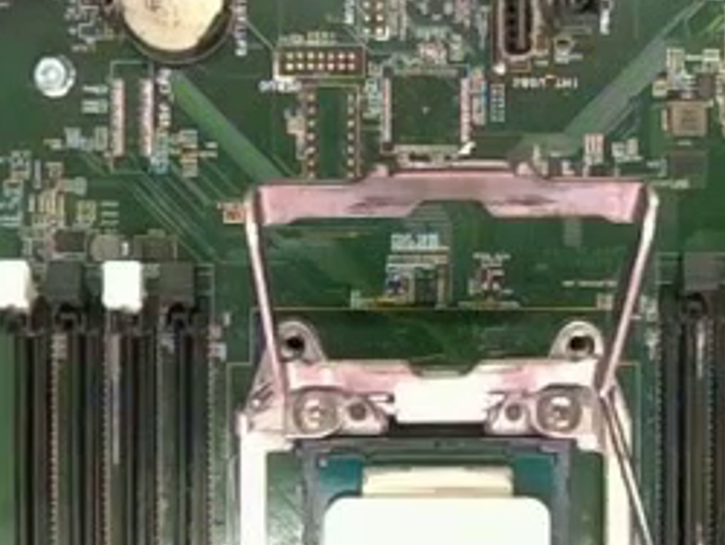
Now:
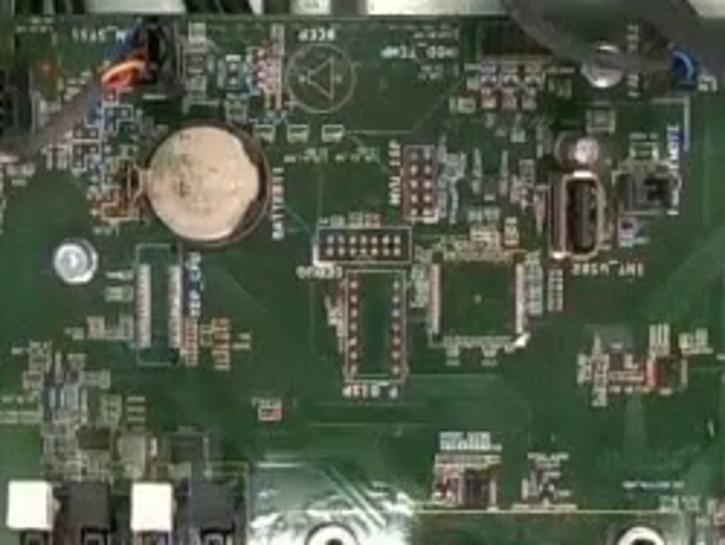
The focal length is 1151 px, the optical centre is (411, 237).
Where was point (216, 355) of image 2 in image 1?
[184, 162]
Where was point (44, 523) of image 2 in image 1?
[22, 301]
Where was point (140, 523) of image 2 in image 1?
[112, 300]
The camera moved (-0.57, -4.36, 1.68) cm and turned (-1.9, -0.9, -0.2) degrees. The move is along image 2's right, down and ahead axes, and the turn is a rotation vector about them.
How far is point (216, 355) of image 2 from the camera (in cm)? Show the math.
Match in image 1: (184, 162)
Lens distortion: small
Corrected for the turn = (184, 162) rotated by (1.9, 0.9, 0.2) degrees = (202, 123)
Shift in y = 123 − 355 = -232 px
Pixels from centre = 123 − 237 = -114 px
Depth = (focal length × move down − pixels from centre × move ahead) / shift = (1151 × (-4.36) − (-114) × 1.68) / (-232) = (-5018.36 − (-191.52)) / (-232) = -4826.84 / (-232) = 20.8 cm
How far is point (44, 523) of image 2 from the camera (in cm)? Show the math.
Match in image 1: (22, 301)
Lens distortion: small
Corrected for the turn = (22, 301) rotated by (1.9, 0.9, 0.2) degrees = (42, 261)
Shift in y = 261 − 523 = -262 px
Pixels from centre = 261 − 237 = 24 px
Depth = (focal length × move down − pixels from centre × move ahead) / shift = (1151 × (-4.36) − 24 × 1.68) / (-262) = (-5018.36 − 40.32) / (-262) = -5058.68 / (-262) = 19.3 cm
